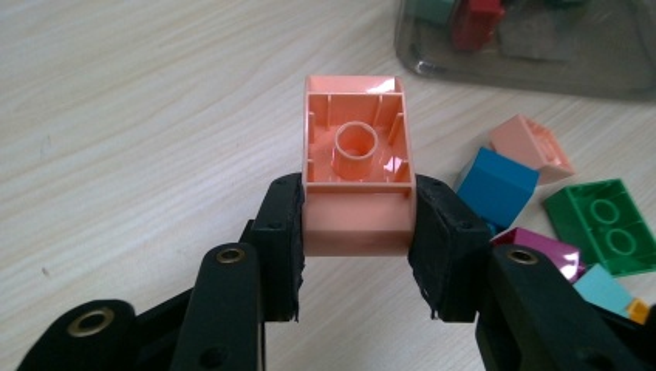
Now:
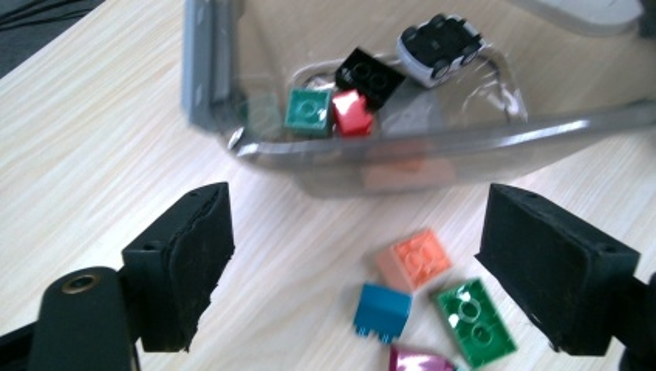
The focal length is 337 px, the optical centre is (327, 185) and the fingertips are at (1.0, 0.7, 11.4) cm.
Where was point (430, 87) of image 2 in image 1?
[559, 5]
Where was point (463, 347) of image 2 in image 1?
[597, 248]
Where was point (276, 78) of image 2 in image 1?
out of view
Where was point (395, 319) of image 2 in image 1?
[516, 194]
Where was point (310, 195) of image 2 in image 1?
[411, 74]
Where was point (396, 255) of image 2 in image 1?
[527, 127]
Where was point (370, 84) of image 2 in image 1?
out of view
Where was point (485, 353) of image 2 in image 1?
[624, 264]
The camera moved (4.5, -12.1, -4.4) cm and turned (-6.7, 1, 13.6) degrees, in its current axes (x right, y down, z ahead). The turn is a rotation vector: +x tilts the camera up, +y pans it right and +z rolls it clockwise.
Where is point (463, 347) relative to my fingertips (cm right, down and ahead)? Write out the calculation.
Same point in image 1: (597, 248)
Lens distortion: small
Without the rotation = (597, 248) rotated by (6.7, -1, -13.6) degrees = (589, 145)
Shift in y = 145 - 347 = -202 px
Pixels from centre = 145 - 185 = -40 px
Depth = (focal length × move down - pixels from centre × move ahead) / shift = (337 × (-12.1) - (-40) × (-4.4)) / (-202) = (-4077.7 - 176) / (-202) = -4253.7 / (-202) = 21.1 cm
Right of the camera = (x - centre x) × depth / focal length = (463 - 327) × 21.1 / 337 = 8.5 cm
Down from the camera = (y - centre y) × depth / focal length = (347 - 185) × 21.1 / 337 = 10.1 cm
Offset = (right, down, depth) - fingertips = (8.5, 10.1, 21.1) - (1.0, 0.7, 11.4) = (7.5, 9.4, 9.7) cm
Between the fingers? no
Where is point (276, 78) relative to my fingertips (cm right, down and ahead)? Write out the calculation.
Same point in image 1: out of view, so can't triangulate
Estimated depth ≈ 27.5 cm
Right of the camera = (x - centre x) × depth / focal length = (276 - 327) × 27.5 / 337 = -4.2 cm
Down from the camera = (y - centre y) × depth / focal length = (78 - 185) × 27.5 / 337 = -8.7 cm
Offset = (right, down, depth) - fingertips = (-4.2, -8.7, 27.5) - (1.0, 0.7, 11.4) = (-5.2, -9.4, 16.1) cm
Between the fingers? no
